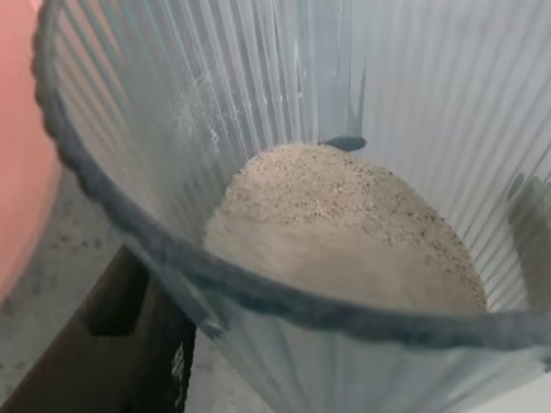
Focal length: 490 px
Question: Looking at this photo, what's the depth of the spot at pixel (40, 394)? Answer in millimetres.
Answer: 71 millimetres.

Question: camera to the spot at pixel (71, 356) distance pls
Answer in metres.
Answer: 0.076 metres.

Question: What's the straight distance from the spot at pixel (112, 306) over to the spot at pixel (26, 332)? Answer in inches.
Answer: 4.3 inches.

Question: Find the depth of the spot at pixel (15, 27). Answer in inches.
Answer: 4.7 inches.

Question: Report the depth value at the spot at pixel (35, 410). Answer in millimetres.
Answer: 69 millimetres.

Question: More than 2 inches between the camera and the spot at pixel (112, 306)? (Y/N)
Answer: Y.

